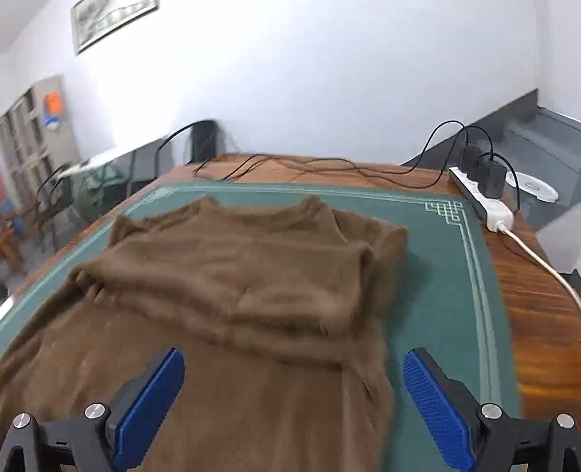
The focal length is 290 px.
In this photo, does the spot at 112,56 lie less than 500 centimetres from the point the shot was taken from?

Yes

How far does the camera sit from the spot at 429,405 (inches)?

The depth is 3.0 inches.

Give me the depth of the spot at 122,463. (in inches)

1.9 inches.

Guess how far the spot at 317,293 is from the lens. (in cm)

Roughly 30.6 centimetres from the viewpoint.

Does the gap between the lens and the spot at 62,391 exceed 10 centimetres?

Yes

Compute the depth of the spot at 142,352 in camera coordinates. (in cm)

Approximately 26.9 centimetres.

